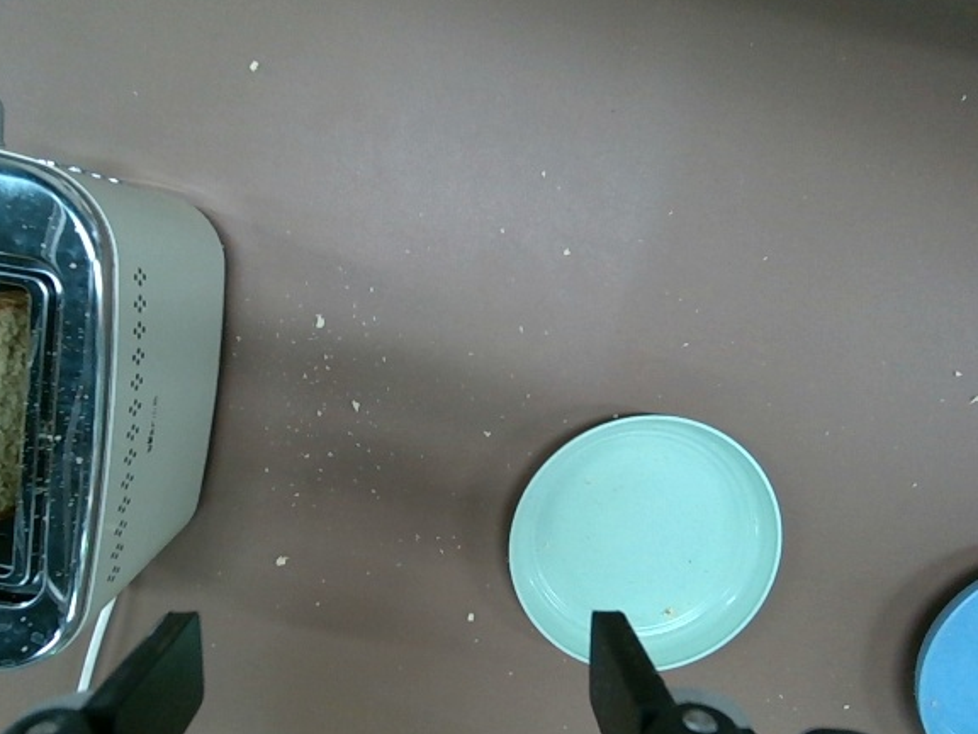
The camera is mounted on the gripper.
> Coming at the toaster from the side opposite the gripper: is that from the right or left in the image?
Left.
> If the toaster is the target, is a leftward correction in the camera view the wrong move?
No.
